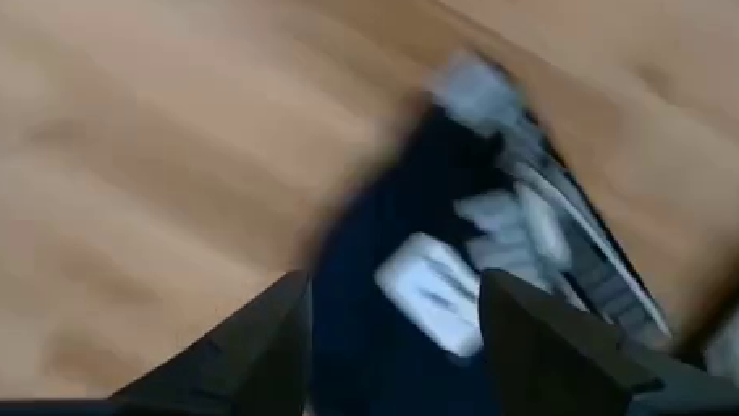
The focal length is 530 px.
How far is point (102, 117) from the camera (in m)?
0.264
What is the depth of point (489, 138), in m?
0.234
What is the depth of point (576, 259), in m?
0.245
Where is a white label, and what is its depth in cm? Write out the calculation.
Position in the image: (424, 293)
Edge pixels: (414, 323), (470, 267)
Apparent size = sqrt((470 - 414)**2 + (323 - 267)**2) = 79 px
Physical size ~ 3.8 cm
Distance = focal length * physical size / apparent size = 530 * 3.8 / 79 = 25.5 cm
